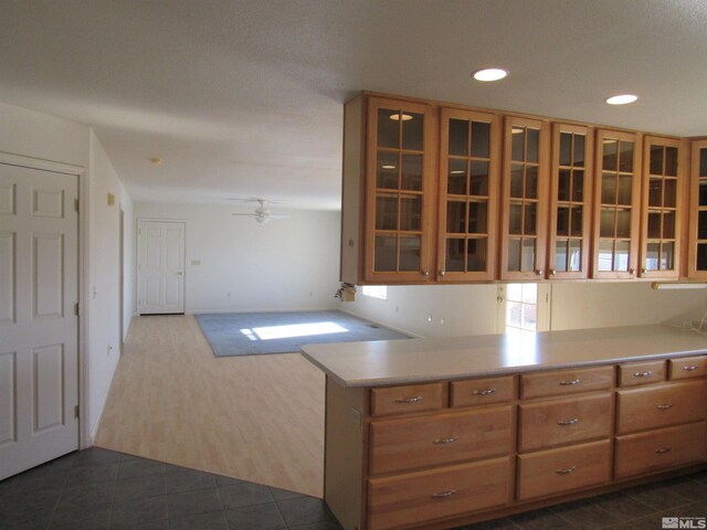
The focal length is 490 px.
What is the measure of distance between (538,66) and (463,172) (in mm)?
751

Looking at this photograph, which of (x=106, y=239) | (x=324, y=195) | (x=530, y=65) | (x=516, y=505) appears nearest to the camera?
(x=530, y=65)

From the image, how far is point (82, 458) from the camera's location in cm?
338

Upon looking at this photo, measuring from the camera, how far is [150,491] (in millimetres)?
2953

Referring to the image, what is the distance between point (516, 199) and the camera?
2.95m

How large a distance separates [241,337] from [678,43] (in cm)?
720

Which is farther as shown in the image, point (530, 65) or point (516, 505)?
point (516, 505)

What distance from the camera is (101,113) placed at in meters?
3.10

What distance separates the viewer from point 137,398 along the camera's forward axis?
190 inches

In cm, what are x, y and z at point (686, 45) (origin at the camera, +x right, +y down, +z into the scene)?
(132, -87, 194)

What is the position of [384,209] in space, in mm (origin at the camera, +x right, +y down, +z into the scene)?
(172, -304, 2666)

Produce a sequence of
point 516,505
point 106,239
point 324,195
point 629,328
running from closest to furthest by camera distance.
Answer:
point 516,505 < point 629,328 < point 106,239 < point 324,195

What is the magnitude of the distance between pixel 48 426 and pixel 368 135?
9.38 feet

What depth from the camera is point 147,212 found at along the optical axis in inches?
398

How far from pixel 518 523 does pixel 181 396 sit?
137 inches

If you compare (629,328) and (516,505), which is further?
(629,328)

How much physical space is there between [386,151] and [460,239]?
67 centimetres

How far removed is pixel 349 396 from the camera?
2434 millimetres

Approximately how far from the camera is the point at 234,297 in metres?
11.0

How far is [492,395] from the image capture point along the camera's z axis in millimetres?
2529

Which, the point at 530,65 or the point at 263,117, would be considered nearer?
the point at 530,65

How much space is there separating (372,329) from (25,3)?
794cm

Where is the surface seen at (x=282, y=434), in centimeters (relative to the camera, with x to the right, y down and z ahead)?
(-57, 137, 394)
